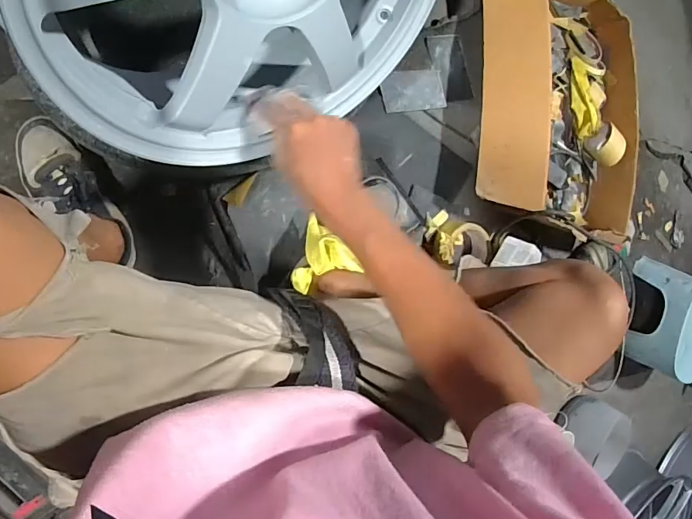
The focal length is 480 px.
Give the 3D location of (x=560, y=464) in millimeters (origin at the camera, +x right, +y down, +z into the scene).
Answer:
(150, 123, 269)

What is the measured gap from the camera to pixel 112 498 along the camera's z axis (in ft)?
0.650

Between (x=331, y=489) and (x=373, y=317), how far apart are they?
0.868 ft

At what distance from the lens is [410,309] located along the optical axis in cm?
41.4

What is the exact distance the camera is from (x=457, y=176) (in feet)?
2.764

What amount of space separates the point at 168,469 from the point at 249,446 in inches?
2.91

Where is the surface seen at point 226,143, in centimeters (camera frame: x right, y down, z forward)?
(-11.9, -12.3, 47.5)

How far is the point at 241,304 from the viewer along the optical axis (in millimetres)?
460

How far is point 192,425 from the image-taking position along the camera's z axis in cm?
28.4

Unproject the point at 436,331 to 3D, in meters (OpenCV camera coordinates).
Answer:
(0.079, 0.059, 0.401)

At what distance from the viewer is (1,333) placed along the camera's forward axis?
21.5 centimetres

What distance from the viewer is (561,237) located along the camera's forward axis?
1034 millimetres

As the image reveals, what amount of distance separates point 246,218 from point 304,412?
399mm

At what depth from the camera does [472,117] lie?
2.725 ft

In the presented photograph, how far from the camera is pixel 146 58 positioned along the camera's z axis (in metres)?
0.611
